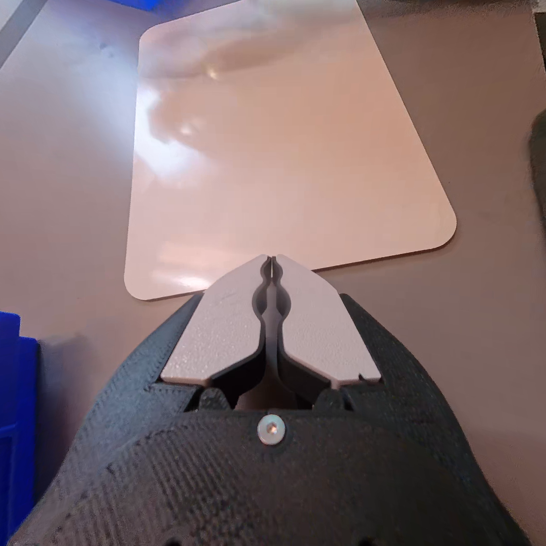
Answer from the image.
Prompt: From this vantage point, how far off is the blue box at pixel column 14, row 399 in centimetres?
Response: 12.8

Prompt: What depth does the camera see the blank whiteboard at pixel column 266, row 153 at in centimetres?
Response: 18.6

Prompt: How far from the camera would you say the surface at column 179, row 241 is in centimetres?
Response: 17.2

Prompt: distance camera the surface at column 156, row 32
I need it in centimetres.
Response: 25.8

Prompt: Tell me the distance from the camera to the surface at column 125, row 373. I need it in centimetres.
Response: 6.5

